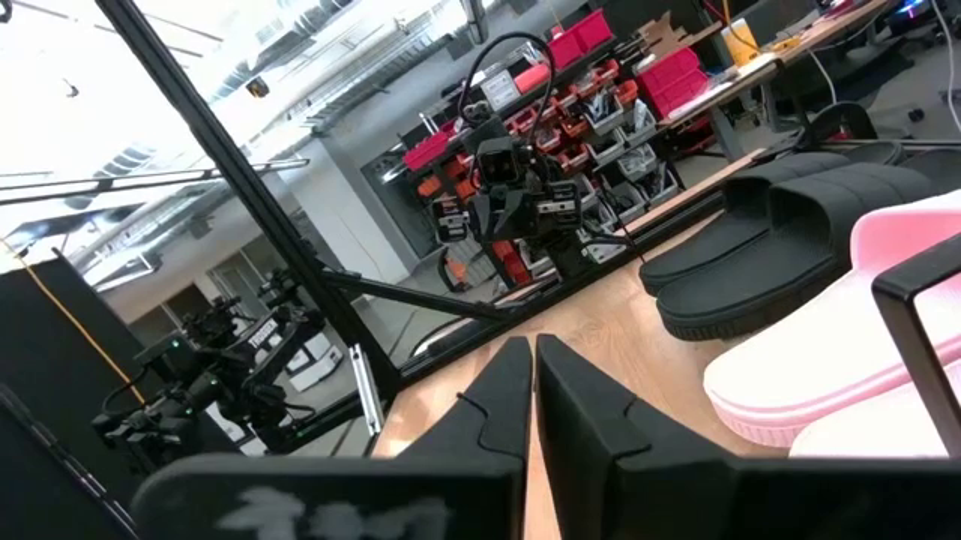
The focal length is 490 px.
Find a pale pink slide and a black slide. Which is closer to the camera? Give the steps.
Pale pink slide: pixel (819, 362), depth ≈ 25.4 cm
Black slide: pixel (756, 285), depth ≈ 35.2 cm
Depths: 25.4 < 35.2
Closer: pale pink slide
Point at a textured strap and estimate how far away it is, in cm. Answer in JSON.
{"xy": [748, 182], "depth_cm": 43.6}
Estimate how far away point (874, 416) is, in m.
0.21
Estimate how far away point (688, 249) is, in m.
0.47
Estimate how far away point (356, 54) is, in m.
4.61
